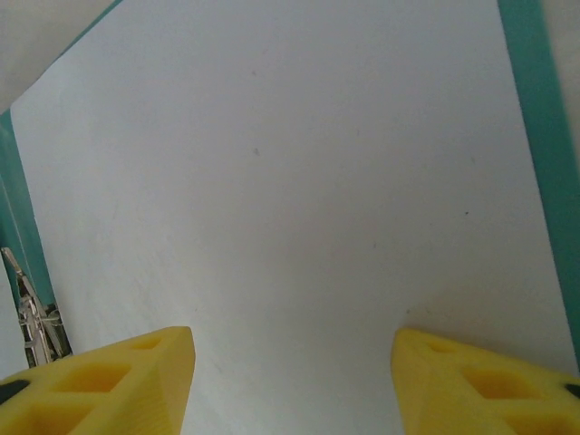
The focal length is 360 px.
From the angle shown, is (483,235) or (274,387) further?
(274,387)

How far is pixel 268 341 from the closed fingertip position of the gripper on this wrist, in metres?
0.024

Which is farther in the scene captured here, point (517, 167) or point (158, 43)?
point (158, 43)

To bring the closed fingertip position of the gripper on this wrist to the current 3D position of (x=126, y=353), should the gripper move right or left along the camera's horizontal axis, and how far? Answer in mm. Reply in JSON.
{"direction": "left", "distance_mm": 35}

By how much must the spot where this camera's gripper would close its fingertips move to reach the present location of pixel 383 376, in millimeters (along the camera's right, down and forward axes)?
(24, 9, 2)

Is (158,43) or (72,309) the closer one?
(158,43)

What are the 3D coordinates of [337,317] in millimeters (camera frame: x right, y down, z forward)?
(14, 28, 101)

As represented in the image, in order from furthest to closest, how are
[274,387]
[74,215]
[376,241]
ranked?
[74,215] → [274,387] → [376,241]

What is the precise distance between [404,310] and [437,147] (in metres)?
0.041

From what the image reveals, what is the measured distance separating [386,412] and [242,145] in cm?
8.7

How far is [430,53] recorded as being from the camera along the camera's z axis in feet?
0.256

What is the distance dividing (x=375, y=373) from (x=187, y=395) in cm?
5.0

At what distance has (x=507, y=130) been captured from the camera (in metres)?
0.073

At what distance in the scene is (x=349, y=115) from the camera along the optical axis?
90 millimetres

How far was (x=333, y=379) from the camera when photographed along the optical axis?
4.12 inches

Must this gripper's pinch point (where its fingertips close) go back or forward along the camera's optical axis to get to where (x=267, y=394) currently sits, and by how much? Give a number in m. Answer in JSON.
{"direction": "forward", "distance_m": 0.025}

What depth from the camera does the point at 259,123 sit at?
0.105 metres

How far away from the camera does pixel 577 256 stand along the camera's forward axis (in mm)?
70

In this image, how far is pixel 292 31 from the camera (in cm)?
9.5

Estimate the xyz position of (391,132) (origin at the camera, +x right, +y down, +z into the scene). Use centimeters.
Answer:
(2.5, -2.0, 8.5)

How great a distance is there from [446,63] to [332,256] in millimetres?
54

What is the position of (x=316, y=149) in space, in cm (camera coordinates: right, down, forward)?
(0.8, -1.8, 9.6)

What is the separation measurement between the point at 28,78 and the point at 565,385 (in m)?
0.232

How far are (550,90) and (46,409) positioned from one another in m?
0.107

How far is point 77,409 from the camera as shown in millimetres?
58

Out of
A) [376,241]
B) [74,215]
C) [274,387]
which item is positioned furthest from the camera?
[74,215]

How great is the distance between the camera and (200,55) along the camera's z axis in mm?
113
